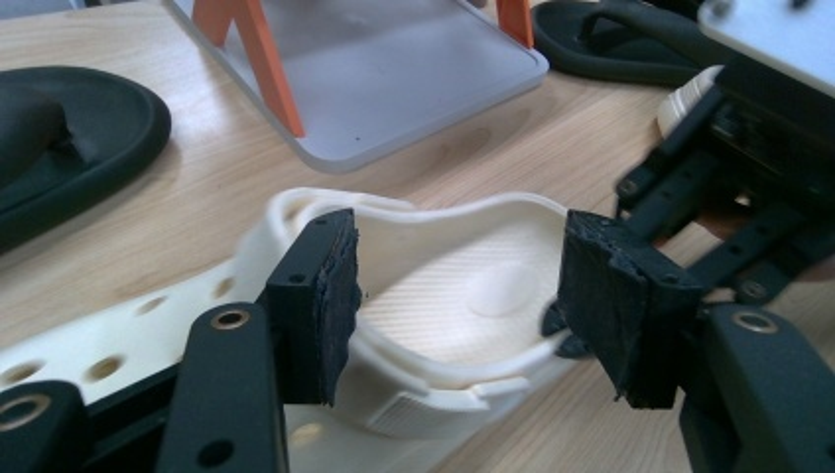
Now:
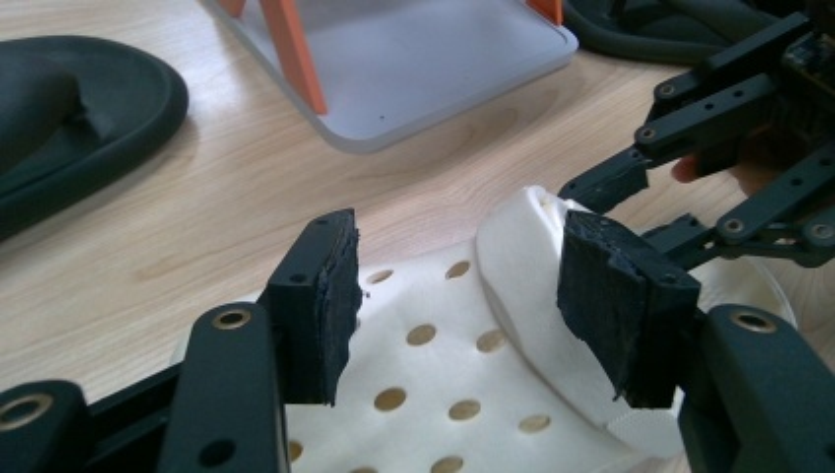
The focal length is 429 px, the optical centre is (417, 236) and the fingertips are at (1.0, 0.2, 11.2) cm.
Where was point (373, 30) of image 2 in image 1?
[351, 56]
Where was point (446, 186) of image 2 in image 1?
[419, 203]
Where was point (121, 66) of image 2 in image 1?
[105, 93]
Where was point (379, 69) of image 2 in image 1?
[356, 94]
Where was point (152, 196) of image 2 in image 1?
[135, 216]
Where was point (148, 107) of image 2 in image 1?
[132, 132]
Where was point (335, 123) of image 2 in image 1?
[312, 145]
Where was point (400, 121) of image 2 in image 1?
[375, 142]
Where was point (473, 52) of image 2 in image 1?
[448, 75]
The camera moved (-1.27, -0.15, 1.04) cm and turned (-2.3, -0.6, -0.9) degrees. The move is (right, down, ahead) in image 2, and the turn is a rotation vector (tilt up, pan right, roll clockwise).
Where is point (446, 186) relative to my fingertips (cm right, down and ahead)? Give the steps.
In image 1: (419, 203)
Lens distortion: small
Without the rotation = (419, 203) rotated by (2.3, 0.6, 0.9) degrees = (424, 186)
Disparity in x = 424 - 446 = -22 px
Pixels from centre = 424 - 417 = 7 px
Depth = (focal length * move right - pixels from centre * move ahead) / disparity = (429 * (-1.27) - 7 * 1.04) / (-22) = (-544.83 - 7.28) / (-22) = -552.11 / (-22) = 25.1 cm
Right of the camera = (x - centre x) * depth / focal length = (446 - 417) * 25.1 / 429 = 1.7 cm
Down from the camera = (y - centre y) * depth / focal length = (186 - 236) * 25.1 / 429 = -2.9 cm
Offset = (right, down, depth) - fingertips = (1.7, -2.9, 25.1) - (1.0, 0.2, 11.2) = (0.7, -3.1, 13.9) cm
Would the fingertips close on that exact spot? no
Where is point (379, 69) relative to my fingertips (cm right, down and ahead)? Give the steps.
In image 1: (356, 94)
Lens distortion: small
Without the rotation = (356, 94) rotated by (2.3, 0.6, 0.9) degrees = (362, 74)
Disparity in x = 362 - 379 = -17 px
Pixels from centre = 362 - 417 = -55 px
Depth = (focal length * move right - pixels from centre * move ahead) / disparity = (429 * (-1.27) - (-55) * 1.04) / (-17) = (-544.83 - (-57.2)) / (-17) = -487.63 / (-17) = 28.7 cm
Right of the camera = (x - centre x) * depth / focal length = (379 - 417) * 28.7 / 429 = -2.5 cm
Down from the camera = (y - centre y) * depth / focal length = (69 - 236) * 28.7 / 429 = -11.2 cm
Offset = (right, down, depth) - fingertips = (-2.5, -11.2, 28.7) - (1.0, 0.2, 11.2) = (-3.5, -11.4, 17.5) cm
Would the fingertips close on that exact spot? no
